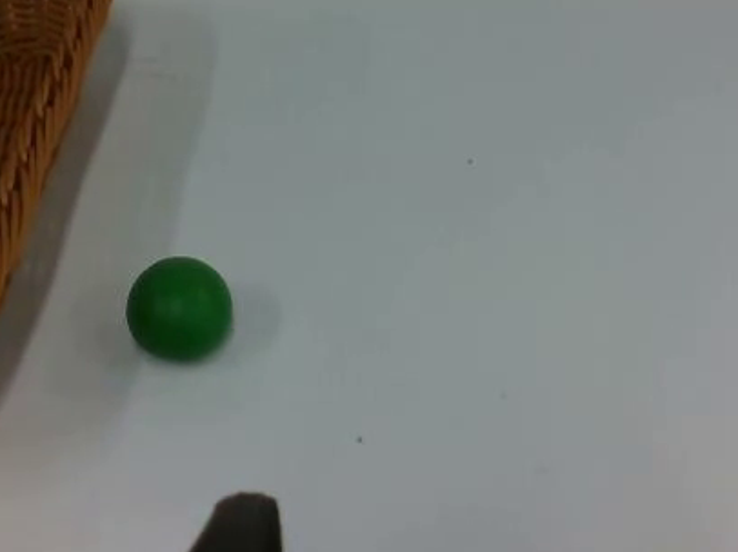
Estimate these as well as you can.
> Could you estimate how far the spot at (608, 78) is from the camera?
594 mm
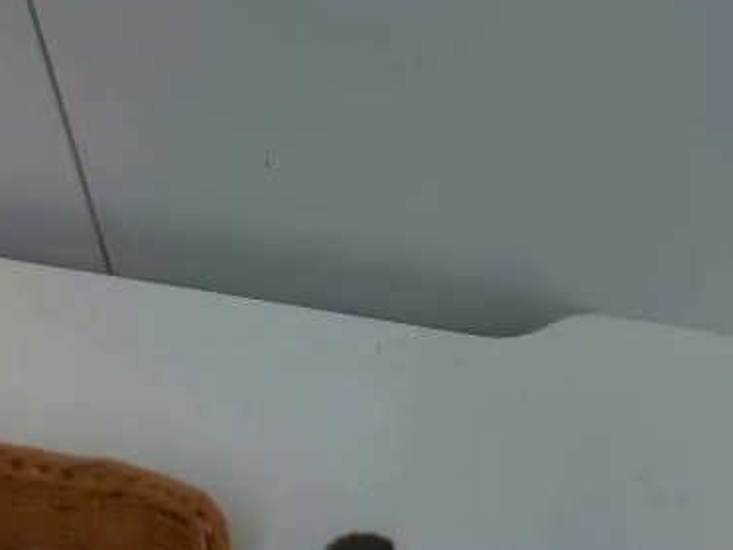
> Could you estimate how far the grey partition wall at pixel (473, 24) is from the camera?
556 mm
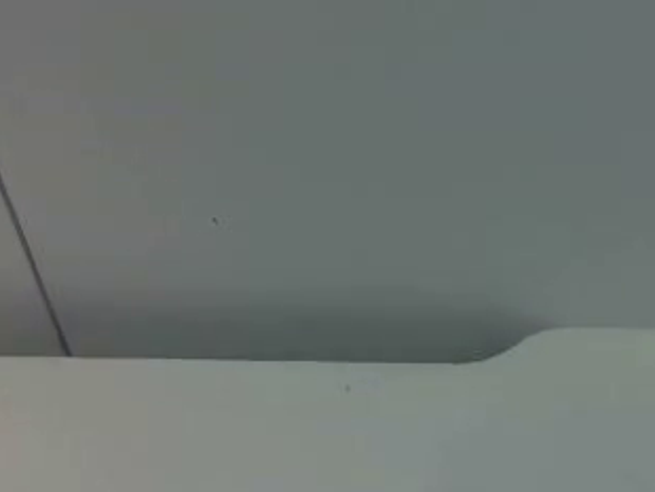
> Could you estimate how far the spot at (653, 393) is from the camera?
684 mm
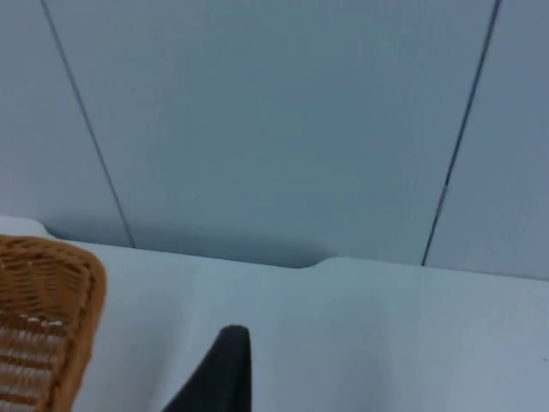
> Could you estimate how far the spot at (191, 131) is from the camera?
589 mm
